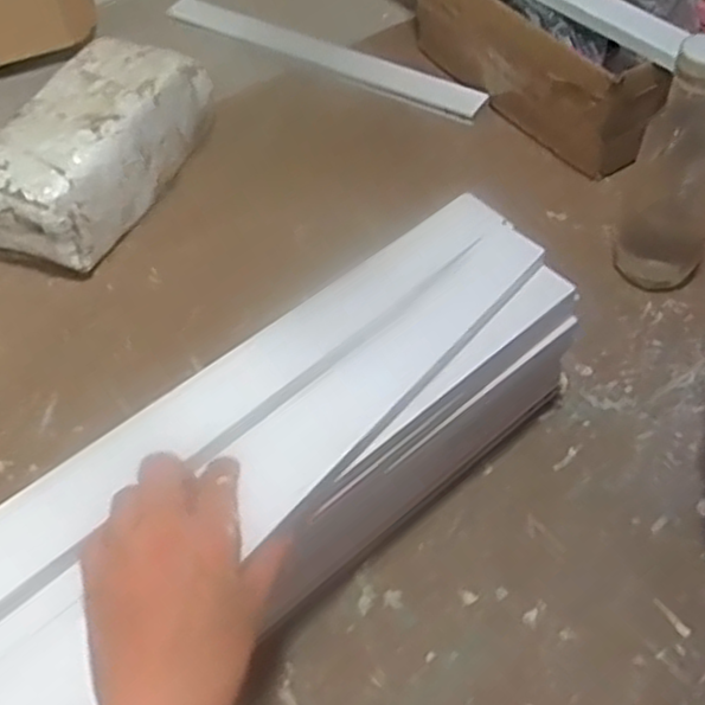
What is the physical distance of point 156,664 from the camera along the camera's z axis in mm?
378

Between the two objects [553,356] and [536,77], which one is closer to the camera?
[553,356]

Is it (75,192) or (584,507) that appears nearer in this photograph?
(584,507)

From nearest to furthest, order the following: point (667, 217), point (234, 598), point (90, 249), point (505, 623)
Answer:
point (234, 598) → point (505, 623) → point (667, 217) → point (90, 249)

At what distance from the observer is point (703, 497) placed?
591mm

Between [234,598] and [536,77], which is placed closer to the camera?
[234,598]

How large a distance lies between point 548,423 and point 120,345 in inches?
14.80

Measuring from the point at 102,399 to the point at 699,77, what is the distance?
53.4 cm

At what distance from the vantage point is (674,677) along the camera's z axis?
521mm

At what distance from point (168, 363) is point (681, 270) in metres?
0.46

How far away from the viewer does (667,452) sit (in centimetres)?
61.5

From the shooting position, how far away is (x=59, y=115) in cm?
77.9

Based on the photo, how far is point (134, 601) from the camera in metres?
0.39

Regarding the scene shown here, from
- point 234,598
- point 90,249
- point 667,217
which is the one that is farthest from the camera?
point 90,249

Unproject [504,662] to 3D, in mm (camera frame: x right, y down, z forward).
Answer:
(100, 203, 544)

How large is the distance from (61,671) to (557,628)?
0.30 meters

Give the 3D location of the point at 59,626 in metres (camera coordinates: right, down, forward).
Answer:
(-0.151, 0.142, 0.459)

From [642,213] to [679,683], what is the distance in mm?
378

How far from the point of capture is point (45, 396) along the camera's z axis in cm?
71.7

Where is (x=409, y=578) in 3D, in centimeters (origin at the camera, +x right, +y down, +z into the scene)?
(4.1, 15.8, 58.4)

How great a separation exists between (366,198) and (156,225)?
0.692 feet

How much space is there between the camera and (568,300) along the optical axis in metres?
0.56

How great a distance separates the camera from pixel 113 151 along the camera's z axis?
76.5cm
